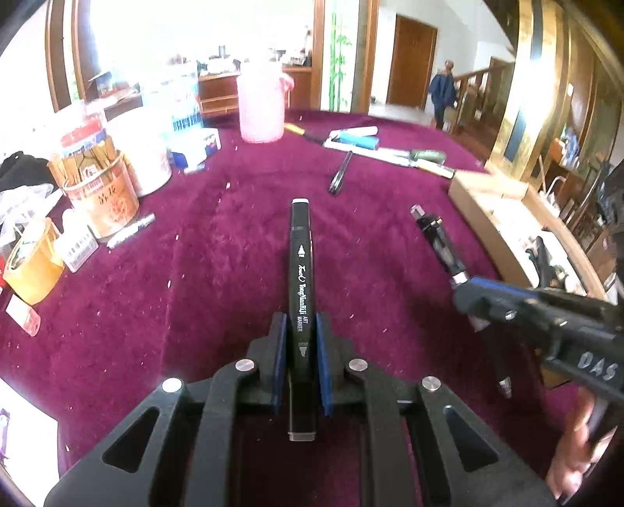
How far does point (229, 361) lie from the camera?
0.148 metres

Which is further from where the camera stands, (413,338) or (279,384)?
(413,338)

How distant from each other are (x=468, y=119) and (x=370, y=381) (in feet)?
12.849

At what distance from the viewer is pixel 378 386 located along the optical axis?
0.066 metres

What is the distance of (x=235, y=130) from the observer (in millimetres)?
424

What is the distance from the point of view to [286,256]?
0.697 feet

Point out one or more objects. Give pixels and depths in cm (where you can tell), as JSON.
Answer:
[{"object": "tape roll", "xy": [33, 269]}, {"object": "table", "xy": [195, 273], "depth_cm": 19.7}, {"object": "black art marker", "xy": [300, 281], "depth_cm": 12.8}]

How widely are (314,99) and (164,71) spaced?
3.008 feet

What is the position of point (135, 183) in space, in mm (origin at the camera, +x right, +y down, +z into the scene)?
(-218, -97, 256)

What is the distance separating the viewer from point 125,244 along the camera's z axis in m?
0.218

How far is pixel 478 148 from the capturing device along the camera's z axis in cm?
203.1

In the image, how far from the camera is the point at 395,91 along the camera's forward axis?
3643 mm

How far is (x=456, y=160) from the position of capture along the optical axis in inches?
15.62

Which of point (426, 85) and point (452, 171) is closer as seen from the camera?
point (452, 171)

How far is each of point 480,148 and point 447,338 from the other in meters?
3.044

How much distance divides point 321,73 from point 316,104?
16.7cm

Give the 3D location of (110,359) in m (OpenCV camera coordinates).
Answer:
(-0.150, 0.083, 0.134)

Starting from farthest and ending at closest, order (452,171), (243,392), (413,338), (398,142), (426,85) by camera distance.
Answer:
1. (426,85)
2. (398,142)
3. (452,171)
4. (413,338)
5. (243,392)
